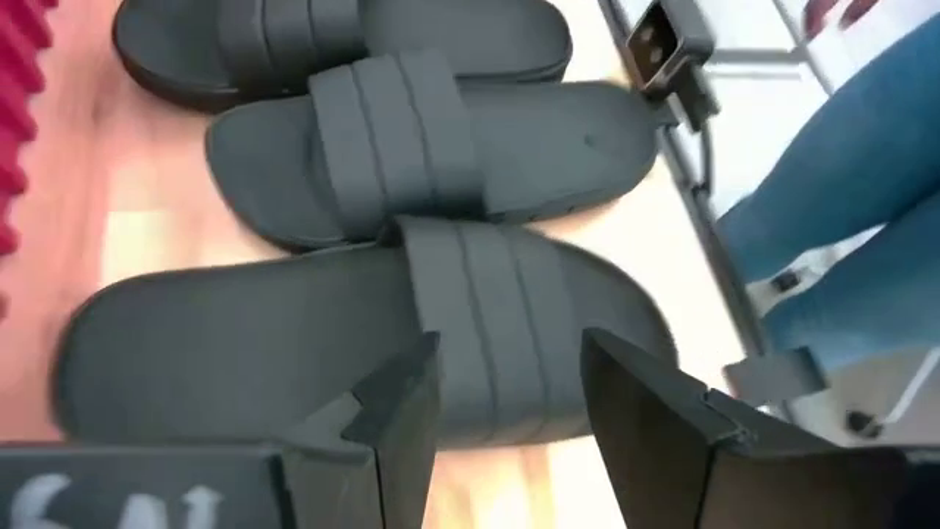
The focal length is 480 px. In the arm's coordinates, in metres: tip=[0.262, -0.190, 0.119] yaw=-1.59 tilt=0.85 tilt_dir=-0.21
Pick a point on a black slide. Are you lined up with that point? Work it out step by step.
Black slide: pixel (400, 144)
Going straight down, the gripper lands at: (461, 410)
Error right in the image ≈ -0.030 m
Error up in the image ≈ 0.118 m
Image right, in the arm's axes = (cos(yaw), sin(yaw)) = (cos(-1.59), sin(-1.59)) = (-0.019, -1.000)
Image up, in the arm's axes = (-sin(yaw), cos(yaw)) = (1.000, -0.019)
Move = error right × image right + error up × image up = -0.030 × (-0.019, -1.000) + 0.118 × (1.000, -0.019) = (0.119, 0.028) m
Goal = tip + move = (0.262, -0.190) + (0.119, 0.028) = (0.381, -0.162) m
Distance to move = √(0.119² + 0.028²) = 0.122 m
Lined up (within 0.02 m)? 0.122 ≥ 0.02, so no
